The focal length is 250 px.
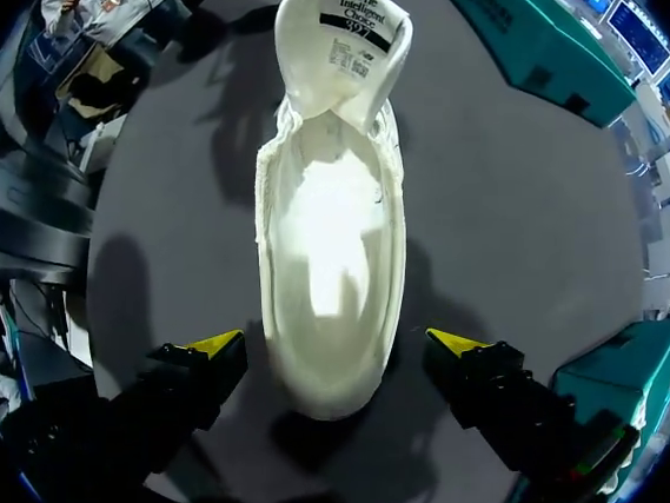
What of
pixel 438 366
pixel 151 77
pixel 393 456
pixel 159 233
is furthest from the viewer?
pixel 151 77

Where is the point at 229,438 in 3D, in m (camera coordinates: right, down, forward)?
(-0.109, 0.195, 0.187)

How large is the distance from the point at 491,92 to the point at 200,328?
454 mm

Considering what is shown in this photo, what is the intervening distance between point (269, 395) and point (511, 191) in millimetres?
322

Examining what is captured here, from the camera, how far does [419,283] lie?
0.208m

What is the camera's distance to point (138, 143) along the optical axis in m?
0.245

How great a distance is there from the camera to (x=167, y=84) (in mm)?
263

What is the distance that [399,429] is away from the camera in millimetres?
187

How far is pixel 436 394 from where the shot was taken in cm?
19.1

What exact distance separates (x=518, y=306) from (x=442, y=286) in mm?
96

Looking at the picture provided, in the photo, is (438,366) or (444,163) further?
(444,163)

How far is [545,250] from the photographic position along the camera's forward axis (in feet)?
0.678

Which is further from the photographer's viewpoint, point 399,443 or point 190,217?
point 190,217

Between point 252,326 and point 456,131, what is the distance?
0.951 ft

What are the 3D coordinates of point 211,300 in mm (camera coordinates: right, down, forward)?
(-115, 47, 210)

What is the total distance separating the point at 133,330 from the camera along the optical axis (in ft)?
0.676

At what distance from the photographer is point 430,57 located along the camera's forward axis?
0.253m

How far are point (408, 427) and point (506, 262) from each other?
18.7cm

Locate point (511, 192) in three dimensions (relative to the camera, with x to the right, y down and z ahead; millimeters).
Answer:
(194, -63, 218)

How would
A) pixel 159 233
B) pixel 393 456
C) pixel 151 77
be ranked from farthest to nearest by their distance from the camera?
pixel 151 77 → pixel 159 233 → pixel 393 456

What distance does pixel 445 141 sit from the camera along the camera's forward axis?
0.229 metres

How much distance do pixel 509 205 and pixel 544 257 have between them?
74 millimetres

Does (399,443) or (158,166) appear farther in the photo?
(158,166)
